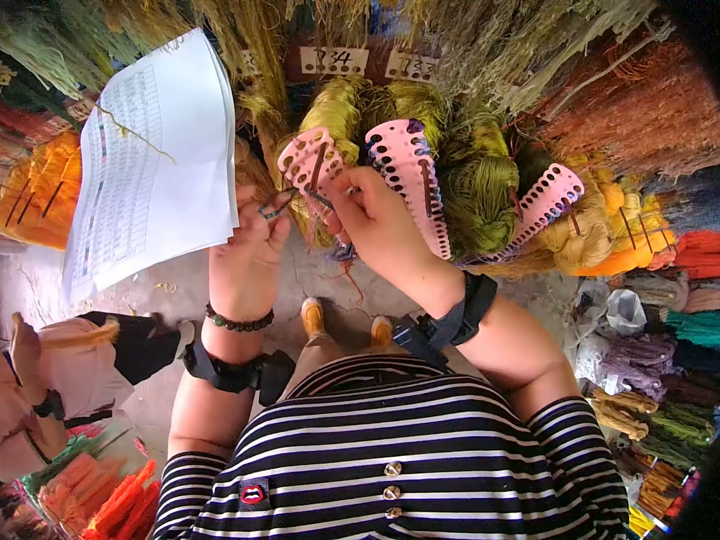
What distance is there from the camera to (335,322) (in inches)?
51.20

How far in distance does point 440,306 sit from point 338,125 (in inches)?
7.99

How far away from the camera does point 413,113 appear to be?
0.280 metres

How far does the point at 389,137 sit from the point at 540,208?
0.860 feet

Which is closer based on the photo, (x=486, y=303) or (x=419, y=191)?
(x=486, y=303)

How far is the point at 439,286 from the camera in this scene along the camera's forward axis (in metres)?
0.250

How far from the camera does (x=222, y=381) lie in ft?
0.791

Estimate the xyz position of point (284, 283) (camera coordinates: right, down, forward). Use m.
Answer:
(-0.346, 0.061, 1.250)

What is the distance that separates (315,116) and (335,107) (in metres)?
0.024

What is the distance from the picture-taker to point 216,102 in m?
0.237

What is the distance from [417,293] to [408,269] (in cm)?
2.6

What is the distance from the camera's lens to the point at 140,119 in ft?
0.696

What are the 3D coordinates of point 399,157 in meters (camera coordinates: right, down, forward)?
(0.043, -0.118, 0.273)

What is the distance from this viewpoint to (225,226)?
0.574ft

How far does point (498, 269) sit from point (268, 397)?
0.566 meters

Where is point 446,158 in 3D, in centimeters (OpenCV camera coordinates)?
(11.4, -14.3, 32.7)

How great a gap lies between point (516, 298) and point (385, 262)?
1523 mm

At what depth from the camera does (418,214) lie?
0.368m

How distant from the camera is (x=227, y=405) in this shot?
0.254 meters
